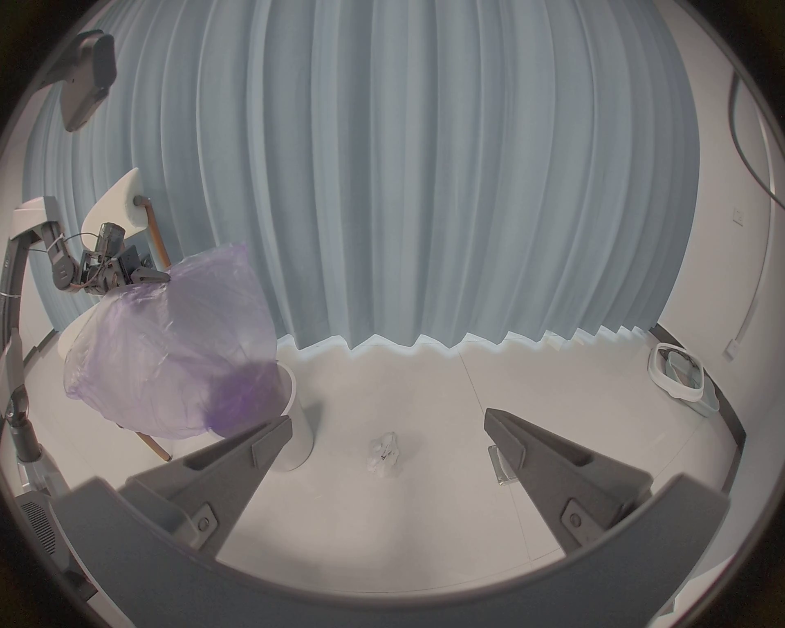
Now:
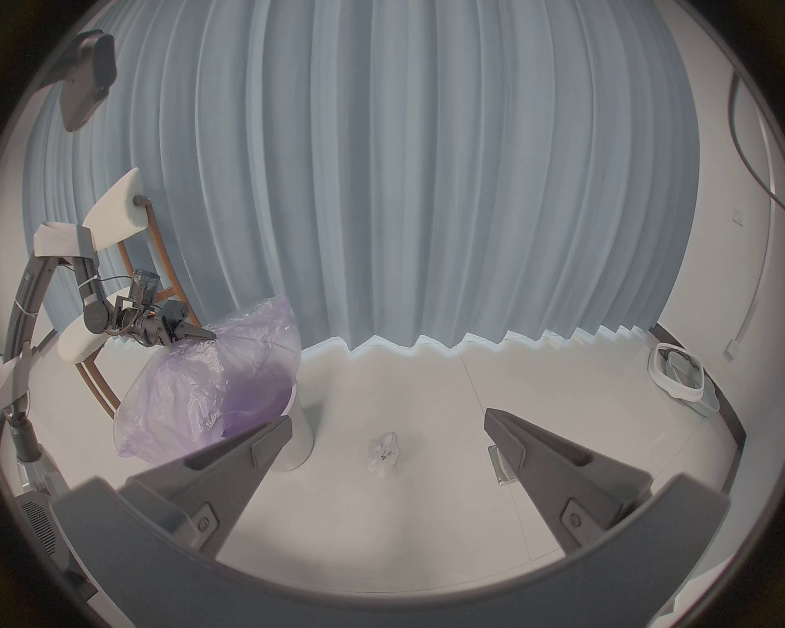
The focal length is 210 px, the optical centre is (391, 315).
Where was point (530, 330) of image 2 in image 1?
[531, 331]
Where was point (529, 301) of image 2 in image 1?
[529, 301]
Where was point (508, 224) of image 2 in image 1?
[508, 224]
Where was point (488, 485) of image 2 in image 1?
[488, 485]
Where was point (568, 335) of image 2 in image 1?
[569, 336]
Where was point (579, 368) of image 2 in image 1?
[580, 369]
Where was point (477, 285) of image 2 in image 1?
[477, 285]
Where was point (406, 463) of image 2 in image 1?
[406, 463]
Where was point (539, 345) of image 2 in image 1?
[540, 346]
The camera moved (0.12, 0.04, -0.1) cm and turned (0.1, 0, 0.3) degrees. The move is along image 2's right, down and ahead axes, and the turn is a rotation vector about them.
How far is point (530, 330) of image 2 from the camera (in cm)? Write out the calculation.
Same point in image 1: (531, 331)
Lens distortion: too large to triangulate
Depth ≈ 78.1 cm
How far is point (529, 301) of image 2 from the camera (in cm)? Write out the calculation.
Same point in image 1: (529, 301)
Lens distortion: too large to triangulate
Depth ≈ 71.8 cm
